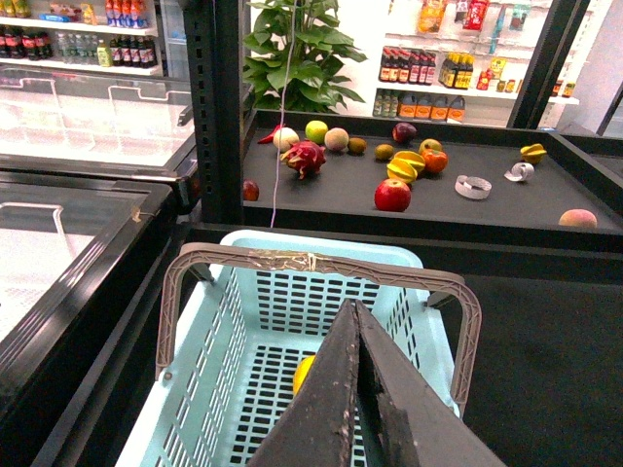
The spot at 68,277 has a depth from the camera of 524 mm.
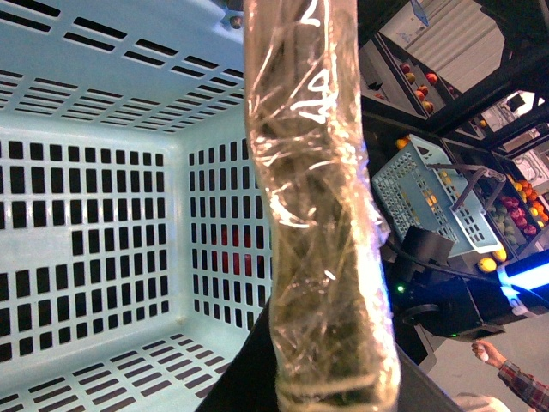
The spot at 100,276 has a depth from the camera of 305 mm.
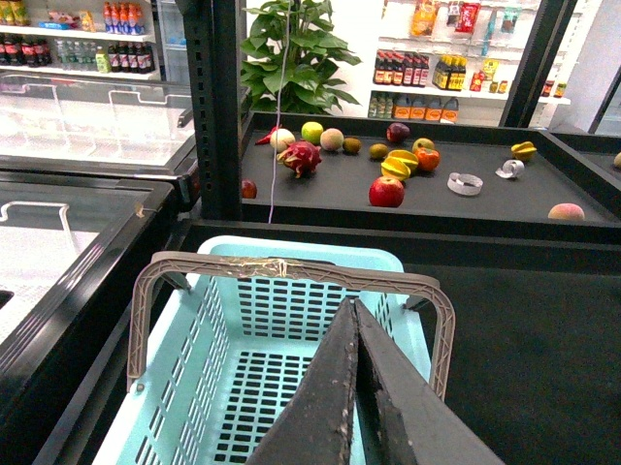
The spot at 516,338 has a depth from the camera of 710 mm.
